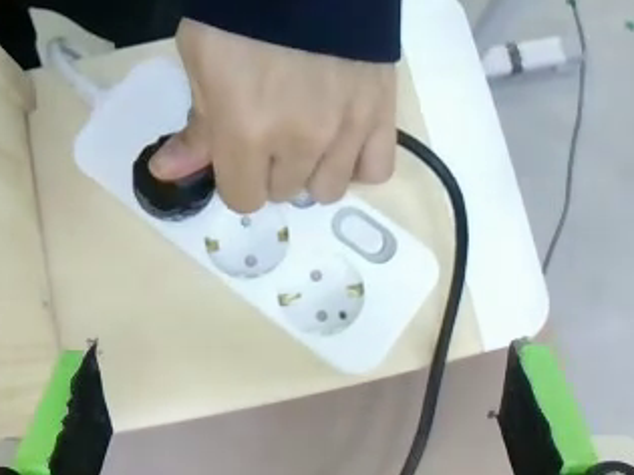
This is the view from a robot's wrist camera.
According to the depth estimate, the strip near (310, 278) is 13.7 inches from the camera.
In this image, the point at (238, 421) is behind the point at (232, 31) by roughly 5.6 inches.
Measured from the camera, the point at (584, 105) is 54.5 inches away.
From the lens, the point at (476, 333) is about 14.2 inches away.
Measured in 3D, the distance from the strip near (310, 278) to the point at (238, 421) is 4.3 inches.
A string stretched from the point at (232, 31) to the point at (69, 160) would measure 5.8 inches.
